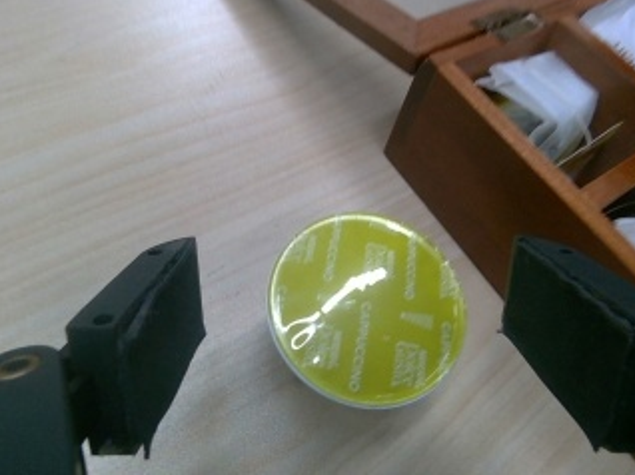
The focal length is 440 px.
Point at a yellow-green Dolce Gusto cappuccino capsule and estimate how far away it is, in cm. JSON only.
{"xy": [368, 318], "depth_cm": 10.9}
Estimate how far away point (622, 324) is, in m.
0.065
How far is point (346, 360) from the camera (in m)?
0.104
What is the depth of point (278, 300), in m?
0.110
